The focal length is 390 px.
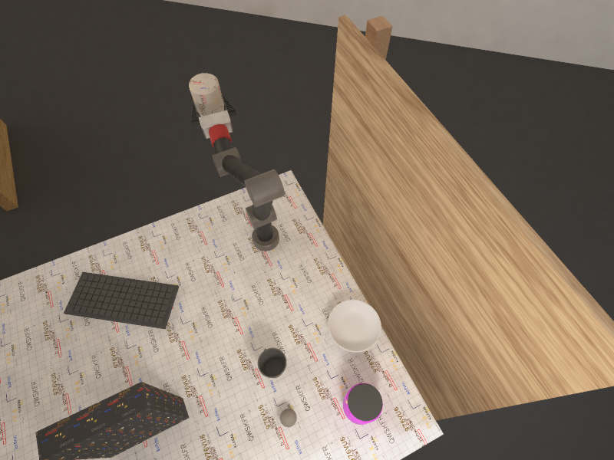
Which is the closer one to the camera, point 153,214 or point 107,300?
point 107,300

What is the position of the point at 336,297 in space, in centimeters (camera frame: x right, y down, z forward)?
(8.8, 20.0, 115.8)

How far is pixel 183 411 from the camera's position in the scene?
968 mm

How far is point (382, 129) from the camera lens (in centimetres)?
98.9

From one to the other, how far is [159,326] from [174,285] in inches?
4.89

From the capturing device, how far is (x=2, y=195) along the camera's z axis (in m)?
2.095

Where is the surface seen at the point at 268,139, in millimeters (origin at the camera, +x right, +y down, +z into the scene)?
(-245, -569, 2458)

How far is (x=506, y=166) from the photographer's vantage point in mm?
2360

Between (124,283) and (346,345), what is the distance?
67.7 centimetres

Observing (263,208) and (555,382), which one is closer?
(555,382)

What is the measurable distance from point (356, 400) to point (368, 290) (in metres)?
0.732

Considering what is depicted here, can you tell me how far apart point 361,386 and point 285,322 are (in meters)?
0.289

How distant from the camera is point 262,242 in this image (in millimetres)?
1207

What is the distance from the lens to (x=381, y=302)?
152.8cm

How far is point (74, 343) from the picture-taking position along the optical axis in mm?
1090

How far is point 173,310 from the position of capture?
1137 mm

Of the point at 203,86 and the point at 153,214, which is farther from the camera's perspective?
the point at 153,214
